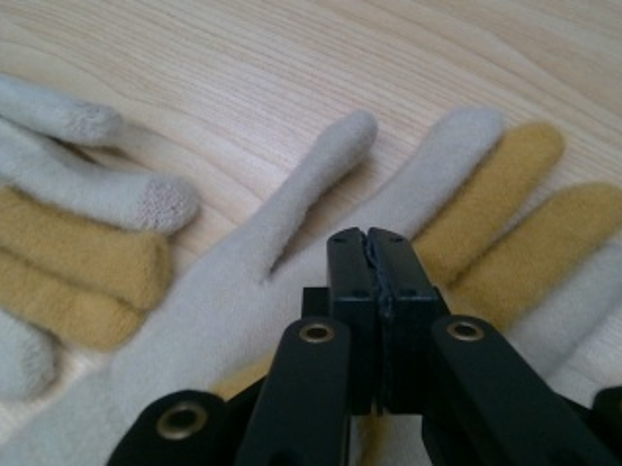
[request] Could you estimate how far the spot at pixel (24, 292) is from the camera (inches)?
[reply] 5
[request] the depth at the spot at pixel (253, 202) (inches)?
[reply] 6
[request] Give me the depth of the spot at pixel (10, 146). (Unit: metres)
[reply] 0.14
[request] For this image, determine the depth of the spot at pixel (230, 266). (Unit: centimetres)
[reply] 12
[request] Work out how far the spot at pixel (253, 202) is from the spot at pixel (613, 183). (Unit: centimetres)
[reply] 12
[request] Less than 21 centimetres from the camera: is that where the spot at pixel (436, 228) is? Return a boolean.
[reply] true
